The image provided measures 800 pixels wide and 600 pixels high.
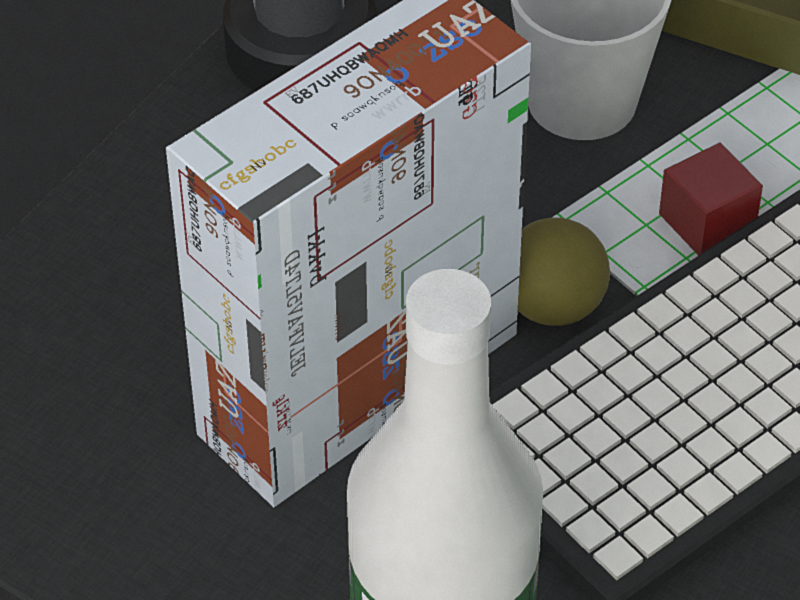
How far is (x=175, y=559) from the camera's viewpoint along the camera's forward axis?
118.1 cm

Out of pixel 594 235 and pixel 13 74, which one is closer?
pixel 594 235

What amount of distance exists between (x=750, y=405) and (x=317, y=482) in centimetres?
21.1

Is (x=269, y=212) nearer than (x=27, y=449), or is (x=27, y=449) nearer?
(x=269, y=212)

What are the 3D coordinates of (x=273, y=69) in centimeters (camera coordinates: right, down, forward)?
(-6.8, -12.3, 135.0)

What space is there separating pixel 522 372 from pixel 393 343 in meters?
0.079

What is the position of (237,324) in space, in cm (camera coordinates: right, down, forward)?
(-7.2, 1.1, 111.3)

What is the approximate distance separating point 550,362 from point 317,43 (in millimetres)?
235

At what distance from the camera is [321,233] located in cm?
108.3

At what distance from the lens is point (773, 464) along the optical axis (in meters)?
1.191

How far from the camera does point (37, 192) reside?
7.057ft

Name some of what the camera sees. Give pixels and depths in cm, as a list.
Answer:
- cube (709, 197): 127.4 cm
- box (345, 230): 109.5 cm

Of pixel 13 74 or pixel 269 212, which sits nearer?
pixel 269 212

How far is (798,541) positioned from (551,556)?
117 mm

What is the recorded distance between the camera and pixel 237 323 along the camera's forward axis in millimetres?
1112

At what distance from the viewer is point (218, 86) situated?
54.26 inches

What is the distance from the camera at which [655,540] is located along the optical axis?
1.163m

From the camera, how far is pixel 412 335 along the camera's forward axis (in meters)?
0.891
